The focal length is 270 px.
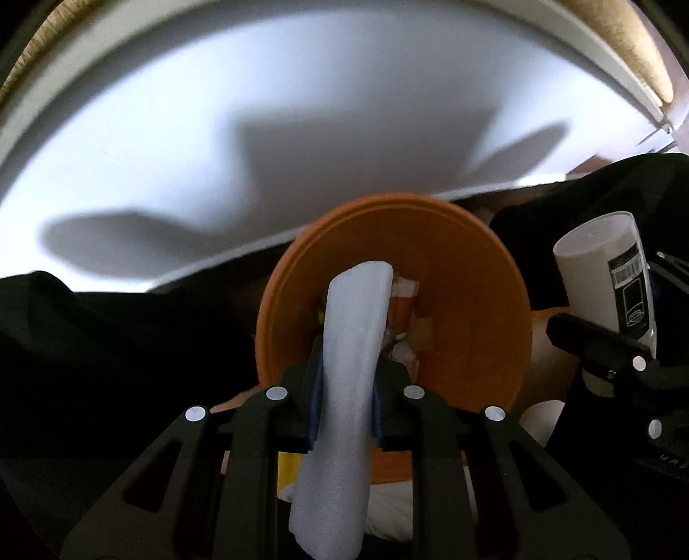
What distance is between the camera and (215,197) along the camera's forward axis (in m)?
0.215

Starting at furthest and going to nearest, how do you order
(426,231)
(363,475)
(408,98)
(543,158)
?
(543,158) > (426,231) > (408,98) > (363,475)

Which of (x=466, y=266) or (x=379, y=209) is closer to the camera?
(x=379, y=209)

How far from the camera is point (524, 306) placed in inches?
7.81

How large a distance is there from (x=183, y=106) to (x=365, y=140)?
150mm

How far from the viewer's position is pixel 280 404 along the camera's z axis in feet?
0.240

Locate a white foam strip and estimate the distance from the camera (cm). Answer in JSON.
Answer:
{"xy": [344, 387], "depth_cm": 8.5}

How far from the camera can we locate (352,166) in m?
0.245

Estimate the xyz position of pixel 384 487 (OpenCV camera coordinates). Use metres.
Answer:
(0.030, 0.160, 0.158)

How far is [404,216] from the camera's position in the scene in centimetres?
22.7

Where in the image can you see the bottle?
[603,275]

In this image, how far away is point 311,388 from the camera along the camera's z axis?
0.275 ft

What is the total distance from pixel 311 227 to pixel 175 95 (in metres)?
0.132

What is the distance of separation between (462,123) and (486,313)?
0.195 meters

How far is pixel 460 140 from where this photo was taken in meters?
0.237

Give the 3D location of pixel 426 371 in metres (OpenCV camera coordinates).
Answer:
(0.114, 0.128, 0.348)

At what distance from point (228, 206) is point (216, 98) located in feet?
0.449

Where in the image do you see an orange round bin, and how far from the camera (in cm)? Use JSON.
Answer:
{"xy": [473, 293], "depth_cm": 27.1}

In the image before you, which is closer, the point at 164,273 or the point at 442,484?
the point at 442,484

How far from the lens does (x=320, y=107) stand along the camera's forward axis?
0.499ft
